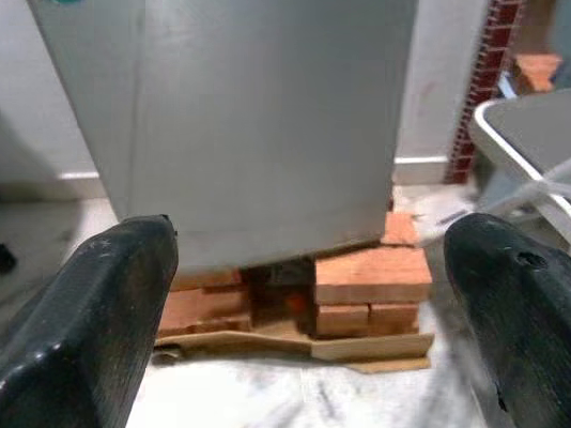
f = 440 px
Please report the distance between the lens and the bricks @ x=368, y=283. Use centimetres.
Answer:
Around 78.0 cm
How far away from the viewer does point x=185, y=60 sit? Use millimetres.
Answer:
Around 547 mm
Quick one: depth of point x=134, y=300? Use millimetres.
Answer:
Around 75 mm
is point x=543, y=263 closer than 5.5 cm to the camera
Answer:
No
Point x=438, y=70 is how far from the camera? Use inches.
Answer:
Around 40.0 in
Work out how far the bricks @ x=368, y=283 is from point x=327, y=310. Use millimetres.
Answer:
Around 98 mm
